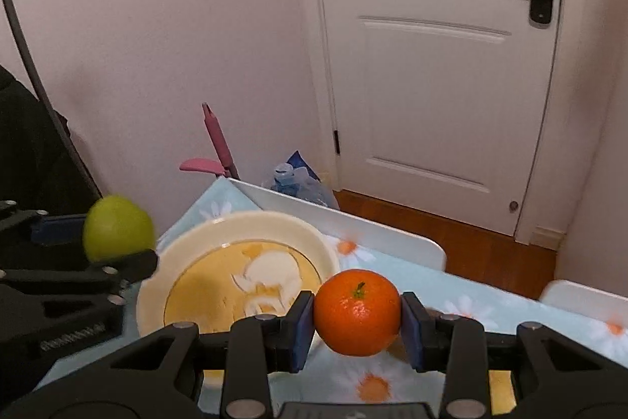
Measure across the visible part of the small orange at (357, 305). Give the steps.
Actual size ≈ 3.0 cm
Opposite edges: (357, 269), (357, 355)
Apparent size = 355 - 269 = 86 px
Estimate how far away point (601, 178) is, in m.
0.88
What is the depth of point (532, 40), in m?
0.91
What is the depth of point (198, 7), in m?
0.80
